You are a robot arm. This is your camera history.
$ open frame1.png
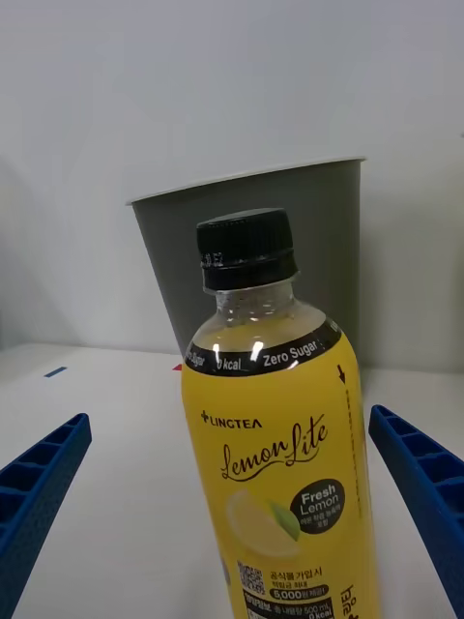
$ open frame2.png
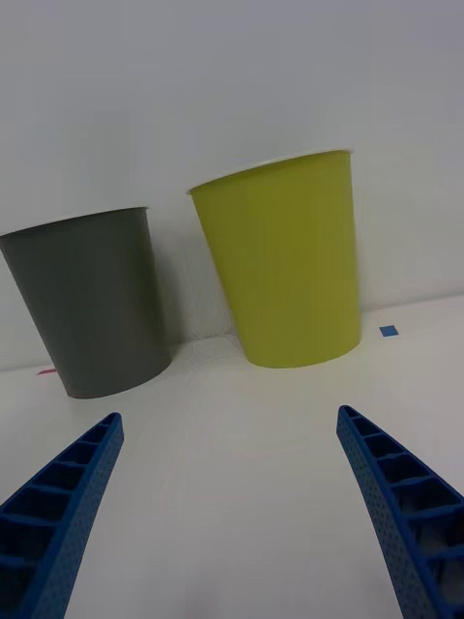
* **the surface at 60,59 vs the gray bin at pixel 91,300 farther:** The surface at 60,59
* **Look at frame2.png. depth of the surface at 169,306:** 25.9 in
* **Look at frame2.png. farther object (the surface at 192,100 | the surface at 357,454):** The surface at 192,100
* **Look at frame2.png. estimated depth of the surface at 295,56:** 20.3 in
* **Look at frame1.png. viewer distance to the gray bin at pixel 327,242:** 11.0 in
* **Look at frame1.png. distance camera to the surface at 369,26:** 13.2 in
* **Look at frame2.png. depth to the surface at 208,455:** 12.7 in
